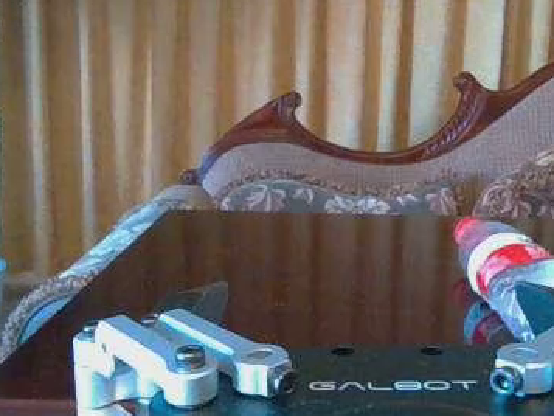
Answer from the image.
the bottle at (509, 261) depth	484 millimeters.
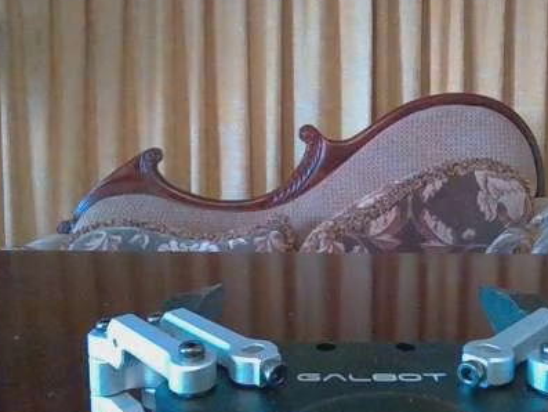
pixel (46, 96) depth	2512 millimeters.
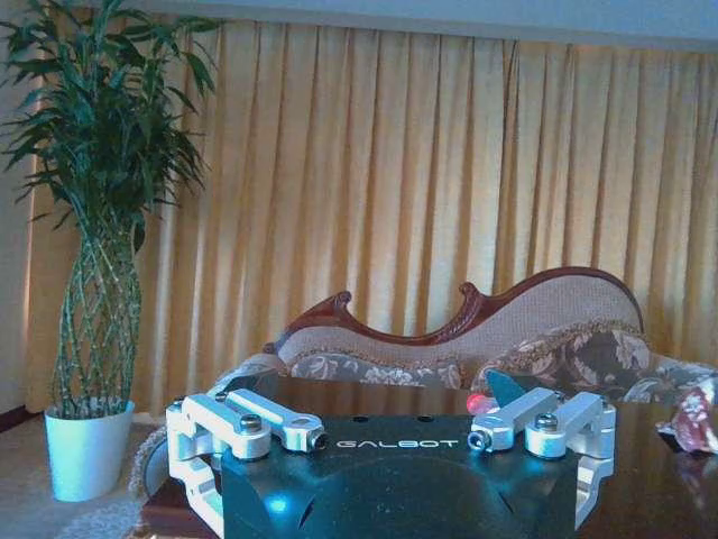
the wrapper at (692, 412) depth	619 millimeters.
